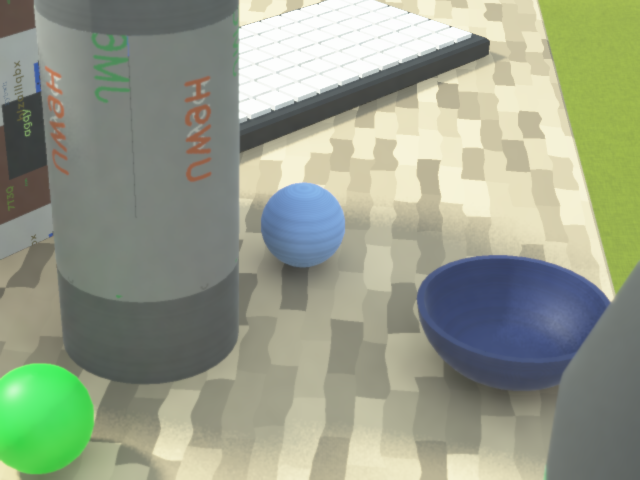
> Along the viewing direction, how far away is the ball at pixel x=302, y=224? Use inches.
21.8
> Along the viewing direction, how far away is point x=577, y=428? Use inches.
10.0
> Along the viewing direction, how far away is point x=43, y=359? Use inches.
19.9
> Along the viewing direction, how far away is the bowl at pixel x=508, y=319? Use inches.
21.0
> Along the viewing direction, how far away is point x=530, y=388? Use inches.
18.9
